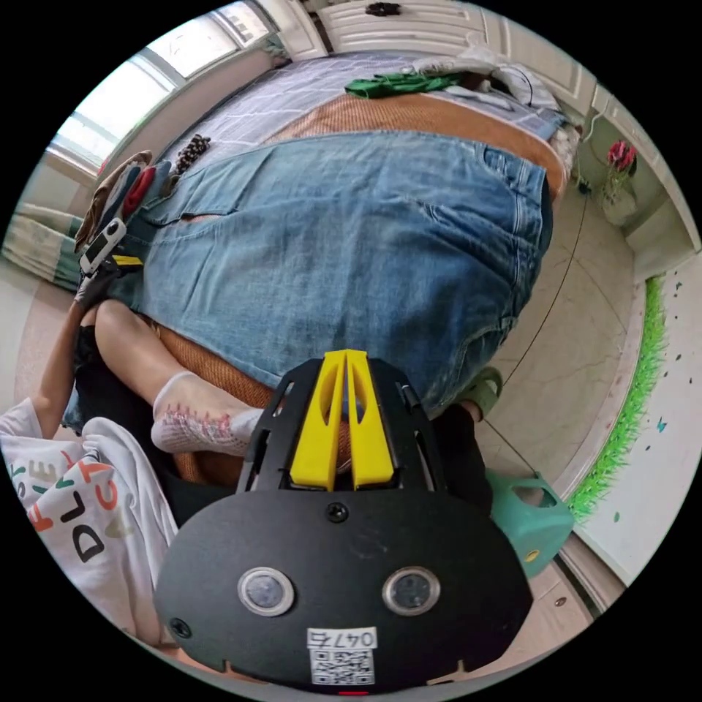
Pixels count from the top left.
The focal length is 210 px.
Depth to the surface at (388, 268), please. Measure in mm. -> Roughly 203 mm
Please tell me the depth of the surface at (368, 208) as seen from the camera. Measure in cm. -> Roughly 20.1 cm
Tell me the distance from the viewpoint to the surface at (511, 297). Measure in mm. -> Roughly 202 mm
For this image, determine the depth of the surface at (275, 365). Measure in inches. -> Roughly 8.7 in
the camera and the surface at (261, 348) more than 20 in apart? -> No
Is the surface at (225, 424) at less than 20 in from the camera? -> Yes
